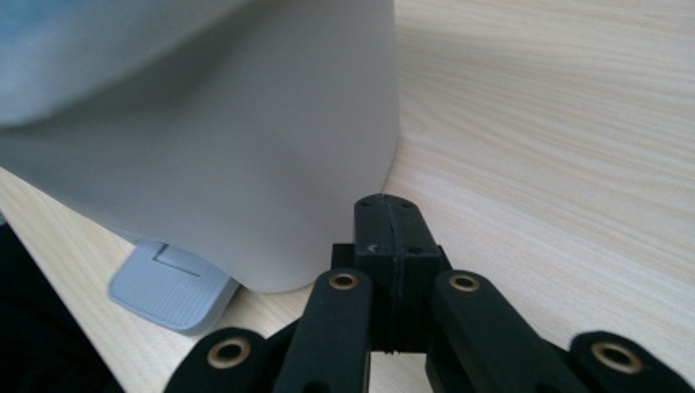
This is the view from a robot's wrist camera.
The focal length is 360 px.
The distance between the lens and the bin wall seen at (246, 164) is 11.6 centimetres.
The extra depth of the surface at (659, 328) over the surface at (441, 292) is 9.3 centimetres.
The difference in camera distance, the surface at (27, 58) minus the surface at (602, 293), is -11.0 centimetres.
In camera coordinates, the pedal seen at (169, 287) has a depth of 18.1 centimetres.
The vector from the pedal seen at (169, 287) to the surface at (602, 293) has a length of 21.6 centimetres.
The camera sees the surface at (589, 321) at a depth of 16.8 centimetres.
